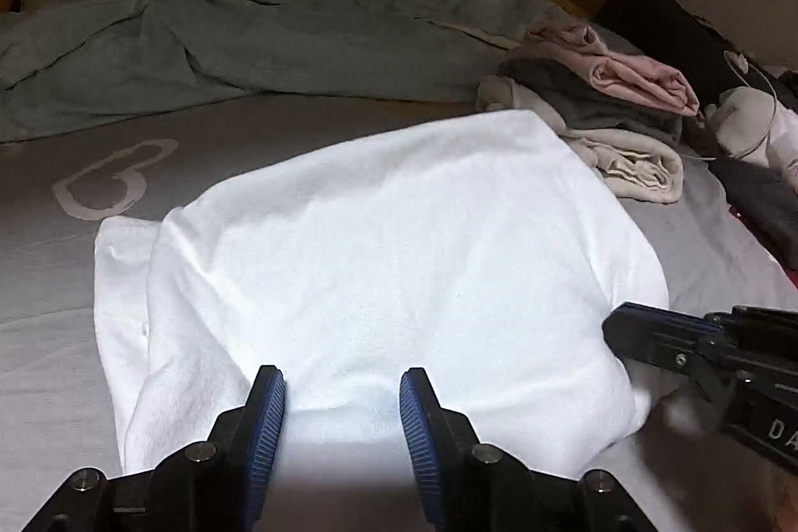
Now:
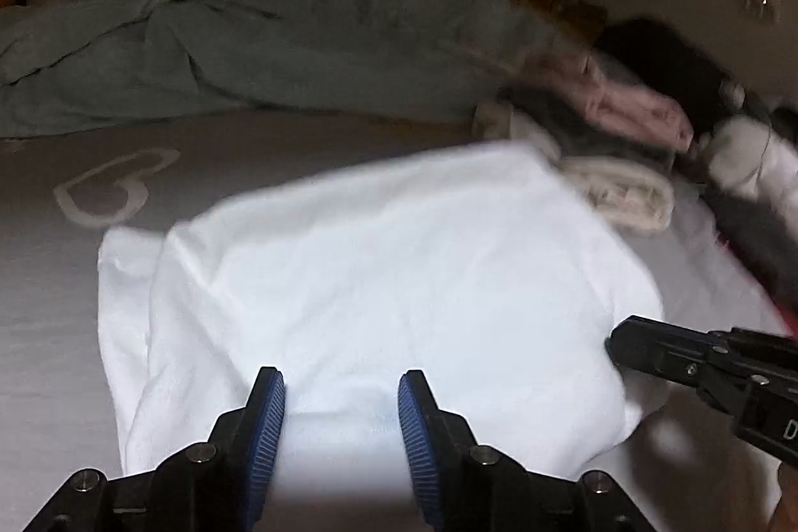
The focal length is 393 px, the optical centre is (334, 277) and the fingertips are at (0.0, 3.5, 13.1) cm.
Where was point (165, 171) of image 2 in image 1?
[163, 161]
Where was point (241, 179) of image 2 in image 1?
[239, 162]
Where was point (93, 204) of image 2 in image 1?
[92, 198]
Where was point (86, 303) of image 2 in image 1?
[84, 296]
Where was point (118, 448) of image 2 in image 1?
[117, 443]
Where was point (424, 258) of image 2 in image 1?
[427, 239]
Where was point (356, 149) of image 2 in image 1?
[356, 128]
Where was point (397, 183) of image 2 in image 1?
[398, 156]
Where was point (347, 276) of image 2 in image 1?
[347, 261]
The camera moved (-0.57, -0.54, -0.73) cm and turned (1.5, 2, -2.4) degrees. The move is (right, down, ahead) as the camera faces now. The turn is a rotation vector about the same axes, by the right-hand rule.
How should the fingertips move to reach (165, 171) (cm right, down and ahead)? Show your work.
Same point in image 1: (163, 161)
Lens distortion: significant, but it mostly cancels in the depth
Without the rotation = (163, 161) rotated by (-1.5, -2, 2.4) degrees = (153, 163)
Disparity in x = 153 - 165 = -12 px
Pixels from centre = 153 - 334 = -181 px
Depth = (focal length * move right - pixels from centre * move ahead) / disparity = (393 * (-0.57) - (-181) * (-0.73)) / (-12) = (-224.01 - 132.13) / (-12) = -356.14 / (-12) = 29.7 cm
Right of the camera: about -14.1 cm
Down from the camera: about -8.8 cm
From the fingertips = (right, down, depth) - fingertips = (-14.1, -8.8, 29.7) - (0.0, 3.5, 13.1) = (-14.1, -12.3, 16.6) cm
Would the fingertips close on that exact spot? no
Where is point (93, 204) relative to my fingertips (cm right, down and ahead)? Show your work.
Same point in image 1: (92, 198)
Lens distortion: significant, but it mostly cancels in the depth
Without the rotation = (92, 198) rotated by (-1.5, -2, 2.4) degrees = (77, 197)
Disparity in x = 77 - 93 = -16 px
Pixels from centre = 77 - 334 = -257 px
Depth = (focal length * move right - pixels from centre * move ahead) / disparity = (393 * (-0.57) - (-257) * (-0.73)) / (-16) = (-224.01 - 187.61) / (-16) = -411.62 / (-16) = 25.7 cm
Right of the camera: about -18.5 cm
Down from the camera: about -5.6 cm
From the fingertips = (right, down, depth) - fingertips = (-18.5, -5.6, 25.7) - (0.0, 3.5, 13.1) = (-18.5, -9.1, 12.6) cm
Would the fingertips close on that exact spot? no
